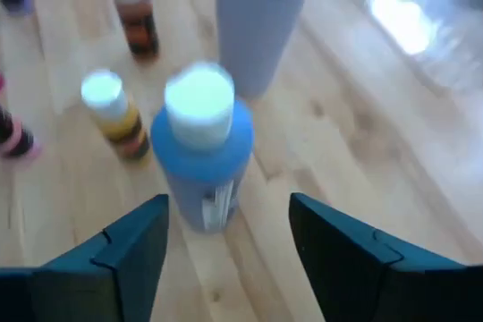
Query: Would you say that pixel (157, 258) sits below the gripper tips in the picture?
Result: Yes.
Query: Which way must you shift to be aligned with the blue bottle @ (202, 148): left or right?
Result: Left.
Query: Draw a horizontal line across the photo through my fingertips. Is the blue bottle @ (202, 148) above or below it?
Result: Above.
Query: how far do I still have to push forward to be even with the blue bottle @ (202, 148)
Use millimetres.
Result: 8 millimetres.
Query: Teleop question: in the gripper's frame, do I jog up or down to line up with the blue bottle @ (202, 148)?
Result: Up.
